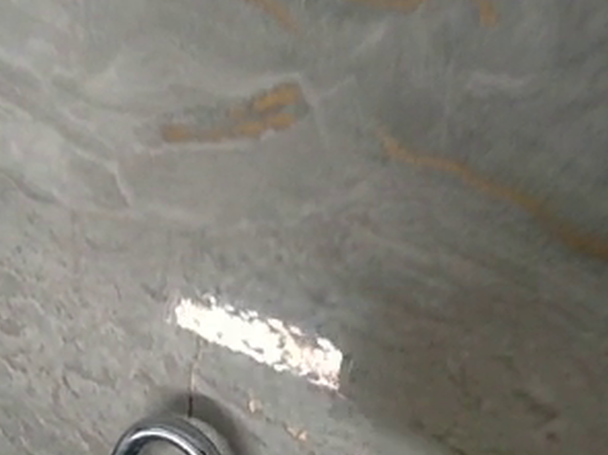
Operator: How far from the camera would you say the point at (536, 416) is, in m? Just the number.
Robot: 0.101
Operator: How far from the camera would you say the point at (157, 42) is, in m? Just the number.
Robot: 0.116
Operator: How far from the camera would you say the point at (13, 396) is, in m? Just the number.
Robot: 0.145
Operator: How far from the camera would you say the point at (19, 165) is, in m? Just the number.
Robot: 0.133
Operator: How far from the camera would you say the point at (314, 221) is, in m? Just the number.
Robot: 0.110
